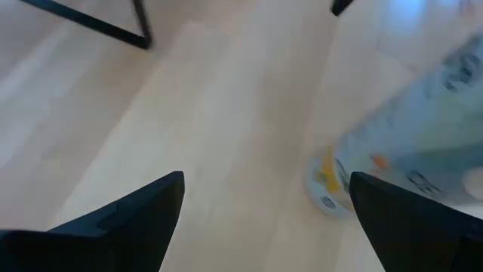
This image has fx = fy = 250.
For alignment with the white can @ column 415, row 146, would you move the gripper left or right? right
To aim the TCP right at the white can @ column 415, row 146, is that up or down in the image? up
